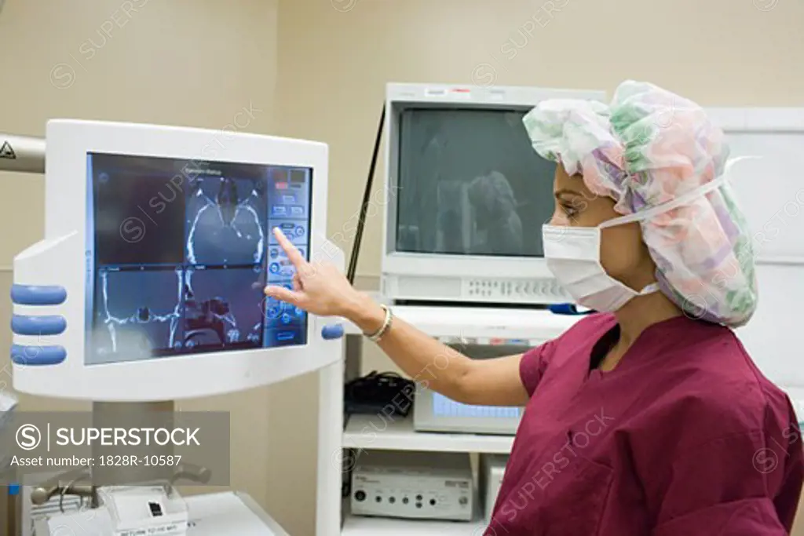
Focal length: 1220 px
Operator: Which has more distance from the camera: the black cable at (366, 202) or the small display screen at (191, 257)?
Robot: black cable
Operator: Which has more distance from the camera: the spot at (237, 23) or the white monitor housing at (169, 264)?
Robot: spot at (237, 23)
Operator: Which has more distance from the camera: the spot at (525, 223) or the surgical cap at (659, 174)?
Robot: spot at (525, 223)
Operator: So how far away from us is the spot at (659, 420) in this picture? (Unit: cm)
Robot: 141.6
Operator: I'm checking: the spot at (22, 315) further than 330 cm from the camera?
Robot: no
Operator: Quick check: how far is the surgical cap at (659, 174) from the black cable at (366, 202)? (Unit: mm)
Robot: 962
